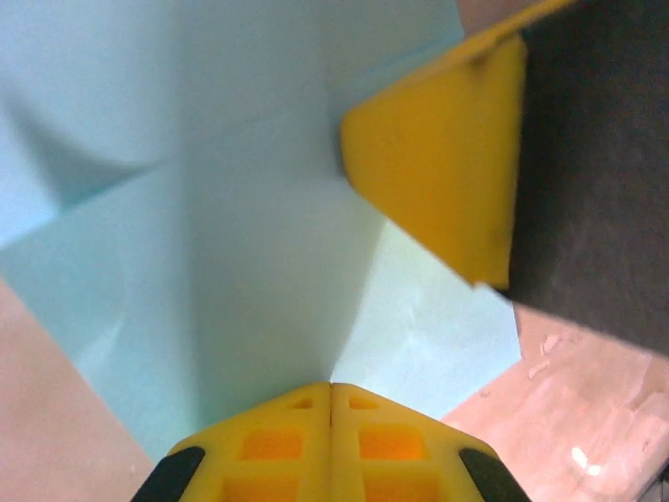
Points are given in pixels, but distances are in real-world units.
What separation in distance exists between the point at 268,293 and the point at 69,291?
0.035 metres

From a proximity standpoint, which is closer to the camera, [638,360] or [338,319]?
[338,319]

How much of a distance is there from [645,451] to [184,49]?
270mm

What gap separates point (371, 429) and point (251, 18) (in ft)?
0.243

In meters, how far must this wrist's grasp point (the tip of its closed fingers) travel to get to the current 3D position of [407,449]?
0.025

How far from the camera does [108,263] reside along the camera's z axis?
6.9cm

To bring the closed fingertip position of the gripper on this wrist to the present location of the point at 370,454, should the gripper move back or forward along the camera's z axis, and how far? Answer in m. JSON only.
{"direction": "back", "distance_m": 0.021}

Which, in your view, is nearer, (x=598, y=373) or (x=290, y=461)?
(x=290, y=461)

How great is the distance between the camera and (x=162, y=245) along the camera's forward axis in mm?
72

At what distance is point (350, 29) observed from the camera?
0.079 m

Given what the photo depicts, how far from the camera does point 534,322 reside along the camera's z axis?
0.436 ft

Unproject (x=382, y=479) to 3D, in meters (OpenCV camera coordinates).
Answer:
(0.008, 0.033, 0.059)

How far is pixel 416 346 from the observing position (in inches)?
4.30

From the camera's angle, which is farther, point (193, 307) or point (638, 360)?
point (638, 360)

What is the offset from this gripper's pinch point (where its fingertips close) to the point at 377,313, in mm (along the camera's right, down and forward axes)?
(11, -20, 6)

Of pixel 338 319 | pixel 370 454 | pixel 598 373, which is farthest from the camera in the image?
pixel 598 373

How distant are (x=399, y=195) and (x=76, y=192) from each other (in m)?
0.052

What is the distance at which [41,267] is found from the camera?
64 mm

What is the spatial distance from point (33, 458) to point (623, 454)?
23.9cm

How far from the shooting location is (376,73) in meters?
0.084

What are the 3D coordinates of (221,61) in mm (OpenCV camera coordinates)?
(-18, -33, 69)

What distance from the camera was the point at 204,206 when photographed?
2.91 inches

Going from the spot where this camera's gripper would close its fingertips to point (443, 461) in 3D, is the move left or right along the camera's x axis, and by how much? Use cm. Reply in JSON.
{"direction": "right", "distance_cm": 1.7}

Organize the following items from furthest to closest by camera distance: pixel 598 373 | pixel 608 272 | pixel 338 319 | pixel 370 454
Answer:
1. pixel 598 373
2. pixel 338 319
3. pixel 370 454
4. pixel 608 272

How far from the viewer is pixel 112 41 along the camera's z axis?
0.061 metres

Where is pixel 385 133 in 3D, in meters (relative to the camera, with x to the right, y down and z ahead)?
(0.009, -0.020, 0.068)

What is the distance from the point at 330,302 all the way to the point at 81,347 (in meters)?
0.049
